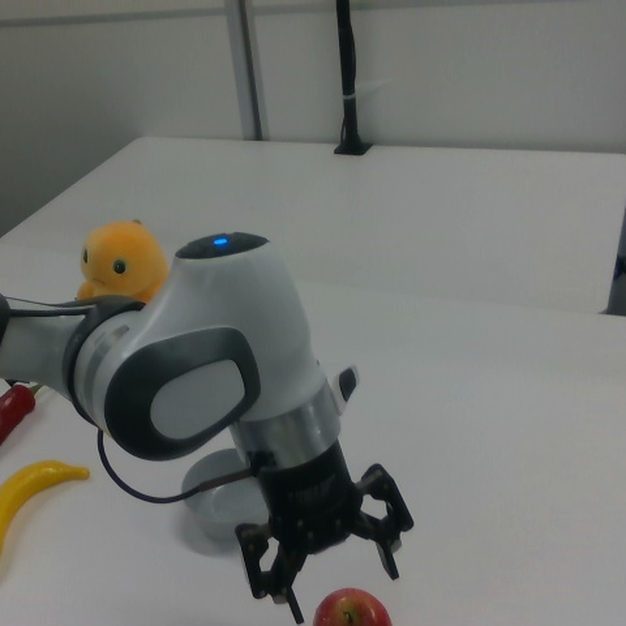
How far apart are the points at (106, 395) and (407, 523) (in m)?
0.308
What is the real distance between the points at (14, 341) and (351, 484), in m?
0.293
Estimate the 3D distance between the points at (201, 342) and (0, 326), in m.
0.158
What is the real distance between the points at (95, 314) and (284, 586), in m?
0.282
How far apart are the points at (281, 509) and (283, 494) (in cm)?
1.7
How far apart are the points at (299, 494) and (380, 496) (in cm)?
8.8
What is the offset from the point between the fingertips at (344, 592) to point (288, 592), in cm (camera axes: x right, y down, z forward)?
-5.2, -1.0, -2.9
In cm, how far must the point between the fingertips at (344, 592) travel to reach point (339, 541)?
6.2
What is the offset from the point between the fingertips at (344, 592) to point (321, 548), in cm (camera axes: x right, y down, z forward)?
-2.5, -5.0, -3.4
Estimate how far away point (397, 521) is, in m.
0.683
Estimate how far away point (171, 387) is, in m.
0.524
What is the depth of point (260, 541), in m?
0.663
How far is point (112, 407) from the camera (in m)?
0.528
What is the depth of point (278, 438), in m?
0.596
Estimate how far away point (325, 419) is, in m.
0.608
